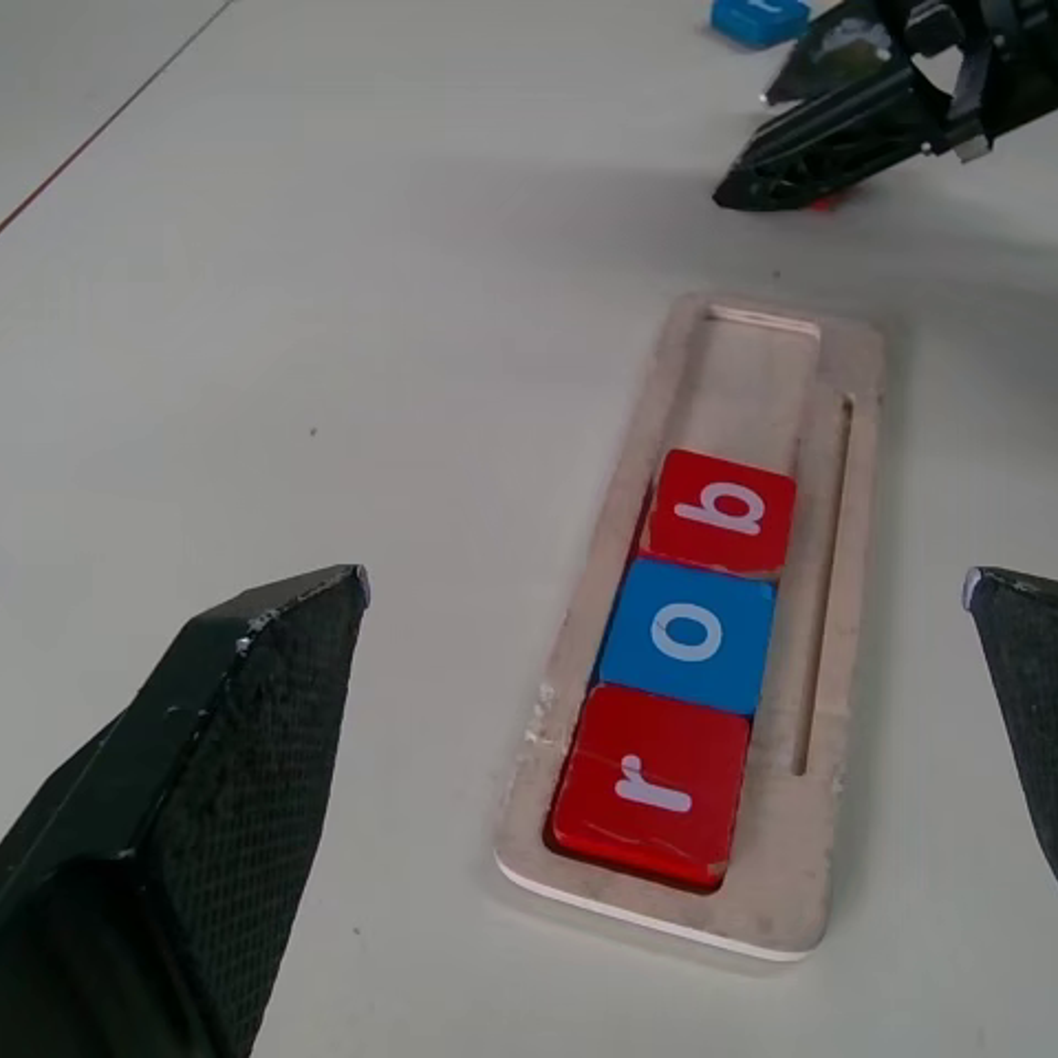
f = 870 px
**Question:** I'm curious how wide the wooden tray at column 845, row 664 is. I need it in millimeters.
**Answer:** It's about 59 mm across.

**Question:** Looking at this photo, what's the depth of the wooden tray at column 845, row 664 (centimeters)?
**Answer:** It's 17.7 cm away.

